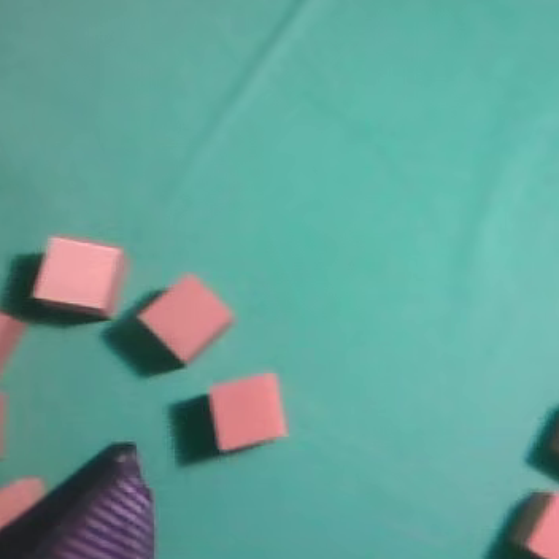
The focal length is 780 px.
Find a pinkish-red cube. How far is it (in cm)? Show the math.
Pixel: (186, 316)
Endpoints: (162, 341), (212, 292)
Size in the image = √((212 - 162)² + (341 - 292)²) = 70 px
Real size ≈ 3.2 cm
Distance = focal length · real size / size in the image = 780 · 3.2 / 70 = 35.7 cm
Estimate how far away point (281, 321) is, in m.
0.397
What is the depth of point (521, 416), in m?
0.404
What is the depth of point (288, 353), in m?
0.394
